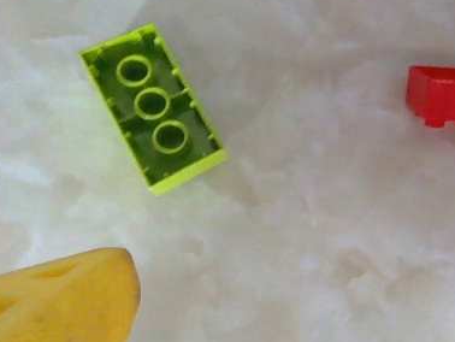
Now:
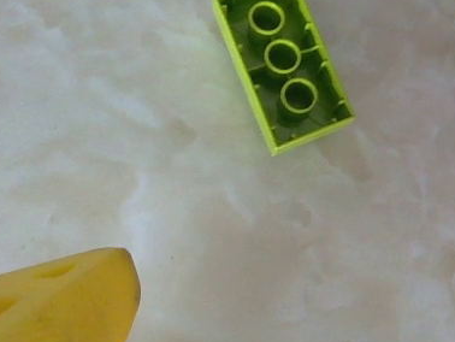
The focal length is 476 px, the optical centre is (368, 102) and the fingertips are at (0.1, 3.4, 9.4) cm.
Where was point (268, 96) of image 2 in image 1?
[141, 141]
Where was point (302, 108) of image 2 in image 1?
[174, 148]
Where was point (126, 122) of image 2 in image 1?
[18, 184]
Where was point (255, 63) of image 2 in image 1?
[128, 113]
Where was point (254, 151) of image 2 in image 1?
[143, 193]
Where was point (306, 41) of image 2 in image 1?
[174, 86]
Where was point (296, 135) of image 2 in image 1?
[168, 174]
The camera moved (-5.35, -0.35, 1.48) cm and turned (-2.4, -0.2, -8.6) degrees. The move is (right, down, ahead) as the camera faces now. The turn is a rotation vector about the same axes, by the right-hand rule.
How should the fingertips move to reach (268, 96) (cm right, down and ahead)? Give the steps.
In image 1: (141, 141)
Lens distortion: small
Corrected for the turn = (141, 141) rotated by (2.4, 0.2, 8.6) degrees = (141, 87)
Parallax in x = 141 − 268 = -127 px
Pixels from centre = 141 − 368 = -227 px
Depth = (focal length × move right − pixels from centre × move ahead) / parallax = (476 × (-5.35) − (-227) × 1.48) / (-127) = (-2546.6 − (-335.96)) / (-127) = -2210.64 / (-127) = 17.4 cm
Right of the camera = (x − centre x) × depth / focal length = (268 − 368) × 17.4 / 476 = -3.7 cm
Down from the camera = (y − centre y) × depth / focal length = (96 − 102) × 17.4 / 476 = -0.2 cm
From the fingertips = (right, down, depth) − fingertips = (-3.7, -0.2, 17.4) − (0.1, 3.4, 9.4) = (-3.8, -3.6, 8.0) cm
Between the fingers? no
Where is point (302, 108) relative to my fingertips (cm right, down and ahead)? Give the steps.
In image 1: (174, 148)
Lens distortion: small
Corrected for the turn = (174, 148) rotated by (2.4, 0.2, 8.6) degrees = (173, 99)
Parallax in x = 173 − 302 = -129 px
Pixels from centre = 173 − 368 = -195 px
Depth = (focal length × move right − pixels from centre × move ahead) / parallax = (476 × (-5.35) − (-195) × 1.48) / (-129) = (-2546.6 − (-288.6)) / (-129) = -2258 / (-129) = 17.5 cm
Right of the camera = (x − centre x) × depth / focal length = (302 − 368) × 17.5 / 476 = -2.4 cm
Down from the camera = (y − centre y) × depth / focal length = (108 − 102) × 17.5 / 476 = 0.2 cm
From the fingertips = (right, down, depth) − fingertips = (-2.4, 0.2, 17.5) − (0.1, 3.4, 9.4) = (-2.5, -3.2, 8.1) cm
Between the fingers? no
